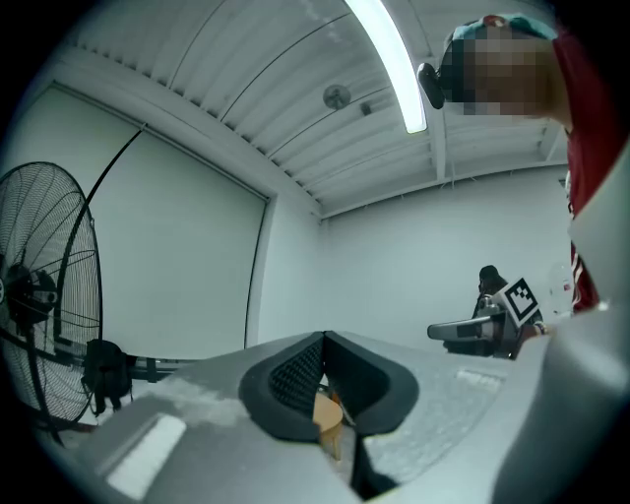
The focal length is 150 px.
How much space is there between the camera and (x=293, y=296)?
5.802 feet

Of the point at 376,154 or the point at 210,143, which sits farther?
the point at 376,154

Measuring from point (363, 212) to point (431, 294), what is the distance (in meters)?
1.507

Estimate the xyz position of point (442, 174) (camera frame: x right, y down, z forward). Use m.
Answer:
(1.538, -0.978, 1.380)

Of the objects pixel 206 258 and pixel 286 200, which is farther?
pixel 286 200

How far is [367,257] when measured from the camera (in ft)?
6.542

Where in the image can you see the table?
(329, 418)

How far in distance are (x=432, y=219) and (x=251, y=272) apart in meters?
2.327

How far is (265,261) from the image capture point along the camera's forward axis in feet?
5.036

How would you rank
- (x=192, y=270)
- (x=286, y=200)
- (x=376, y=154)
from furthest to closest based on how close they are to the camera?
(x=286, y=200) > (x=376, y=154) > (x=192, y=270)

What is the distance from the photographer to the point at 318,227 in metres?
2.505

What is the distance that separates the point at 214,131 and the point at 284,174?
1.021 m

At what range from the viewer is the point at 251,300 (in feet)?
4.845

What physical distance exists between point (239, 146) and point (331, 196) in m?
1.479

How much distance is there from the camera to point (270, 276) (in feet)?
5.073

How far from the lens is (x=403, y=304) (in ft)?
5.114

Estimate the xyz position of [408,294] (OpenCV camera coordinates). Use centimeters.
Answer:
(106.4, 48.4, 156.1)

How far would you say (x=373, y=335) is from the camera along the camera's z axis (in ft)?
5.354
